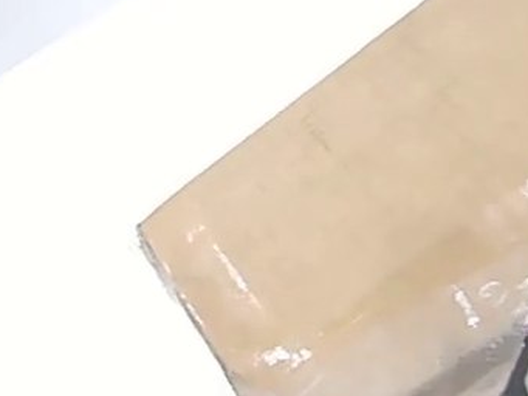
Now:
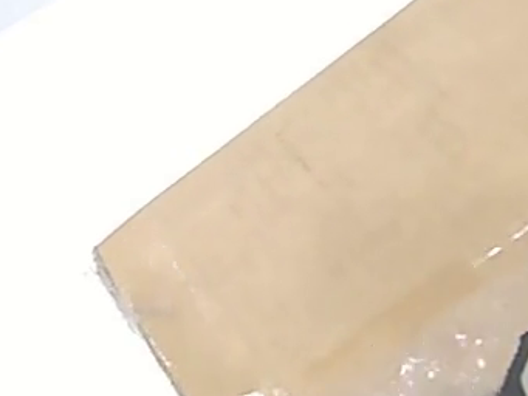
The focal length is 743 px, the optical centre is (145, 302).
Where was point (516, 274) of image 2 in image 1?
[517, 238]
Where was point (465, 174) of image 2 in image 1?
[473, 151]
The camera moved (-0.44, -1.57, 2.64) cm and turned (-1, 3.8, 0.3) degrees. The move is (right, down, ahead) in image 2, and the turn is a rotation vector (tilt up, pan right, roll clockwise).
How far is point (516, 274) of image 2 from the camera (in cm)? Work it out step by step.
Match in image 1: (517, 238)
Lens distortion: small
With the camera's turn undone = (517, 238) rotated by (1, -3.8, -0.3) degrees = (457, 225)
Shift in x = 457 - 516 = -59 px
Pixels from centre = 457 - 145 = 312 px
Depth = (focal length · move right - pixels from centre · move ahead) / shift = (743 · (-0.44) - 312 · 2.64) / (-59) = (-326.92 - 823.68) / (-59) = -1150.6 / (-59) = 19.5 cm
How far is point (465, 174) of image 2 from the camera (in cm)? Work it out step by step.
Match in image 1: (473, 151)
Lens distortion: small
With the camera's turn undone = (473, 151) rotated by (1, -3.8, -0.3) degrees = (416, 140)
Shift in x = 416 - 465 = -49 px
Pixels from centre = 416 - 145 = 271 px
Depth = (focal length · move right - pixels from centre · move ahead) / shift = (743 · (-0.44) - 271 · 2.64) / (-49) = (-326.92 - 715.44) / (-49) = -1042.36 / (-49) = 21.3 cm
